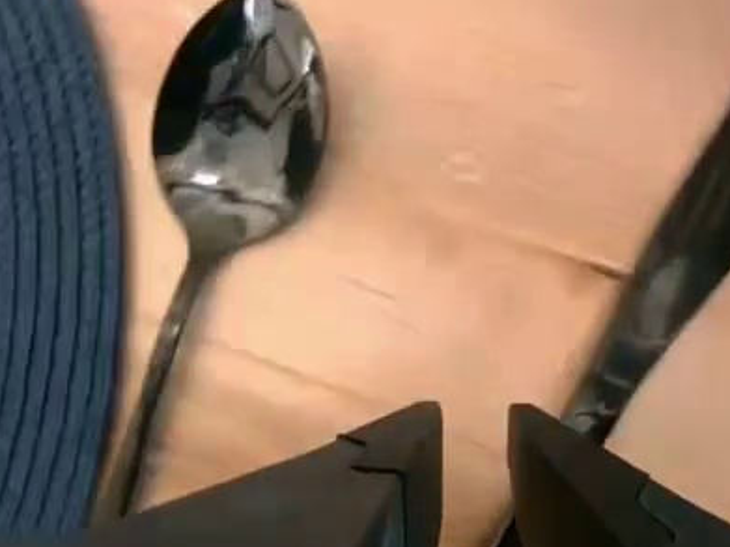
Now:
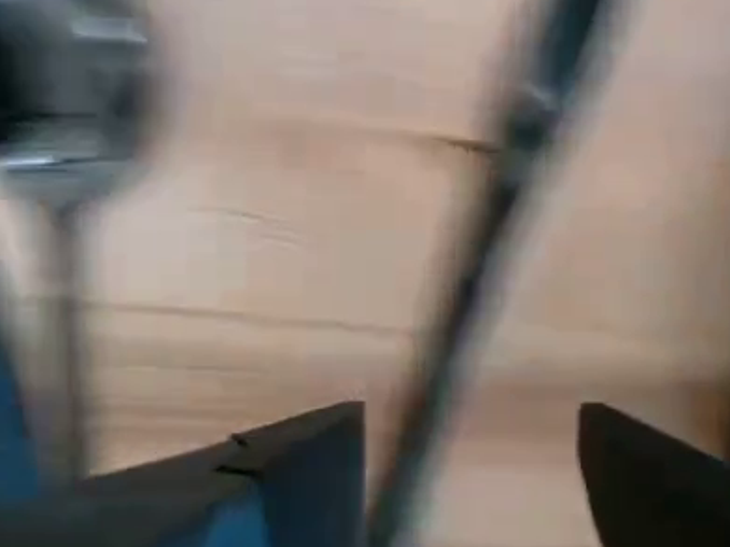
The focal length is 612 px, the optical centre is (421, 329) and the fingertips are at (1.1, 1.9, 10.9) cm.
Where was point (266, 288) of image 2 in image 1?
[377, 370]
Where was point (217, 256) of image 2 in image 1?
[339, 327]
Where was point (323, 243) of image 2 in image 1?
[446, 338]
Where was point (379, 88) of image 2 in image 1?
[537, 204]
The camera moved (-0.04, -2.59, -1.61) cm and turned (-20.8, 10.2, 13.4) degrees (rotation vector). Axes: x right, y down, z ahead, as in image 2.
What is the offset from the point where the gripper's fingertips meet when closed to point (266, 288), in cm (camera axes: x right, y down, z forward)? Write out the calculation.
Same point in image 1: (377, 370)
Lens distortion: small
Corrected for the turn = (377, 370) rotated by (20.8, -10.2, -13.4) degrees = (245, 165)
Shift in y = 165 - 288 = -123 px
Pixels from centre = 165 - 329 = -164 px
Depth = (focal length × move down - pixels from centre × move ahead) / shift = (612 × (-2.59) - (-164) × (-1.61)) / (-123) = (-1585.08 - 264.04) / (-123) = -1849.12 / (-123) = 15.0 cm
Right of the camera = (x - centre x) × depth / focal length = (266 - 421) × 15.0 / 612 = -3.8 cm
Down from the camera = (y - centre y) × depth / focal length = (288 - 329) × 15.0 / 612 = -1.0 cm
Offset = (right, down, depth) - fingertips = (-3.8, -1.0, 15.0) - (1.1, 1.9, 10.9) = (-4.9, -2.9, 4.1) cm
Between the fingers? no
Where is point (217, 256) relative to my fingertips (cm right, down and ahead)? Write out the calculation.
Same point in image 1: (339, 327)
Lens distortion: small
Corrected for the turn = (339, 327) rotated by (20.8, -10.2, -13.4) degrees = (189, 127)
Shift in y = 127 - 256 = -129 px
Pixels from centre = 127 - 329 = -202 px
Depth = (focal length × move down - pixels from centre × move ahead) / shift = (612 × (-2.59) - (-202) × (-1.61)) / (-129) = (-1585.08 - 325.22) / (-129) = -1910.3 / (-129) = 14.8 cm
Right of the camera = (x - centre x) × depth / focal length = (217 - 421) × 14.8 / 612 = -4.9 cm
Down from the camera = (y - centre y) × depth / focal length = (256 - 329) × 14.8 / 612 = -1.8 cm
Offset = (right, down, depth) - fingertips = (-4.9, -1.8, 14.8) - (1.1, 1.9, 10.9) = (-6.0, -3.7, 3.9) cm
Between the fingers? no
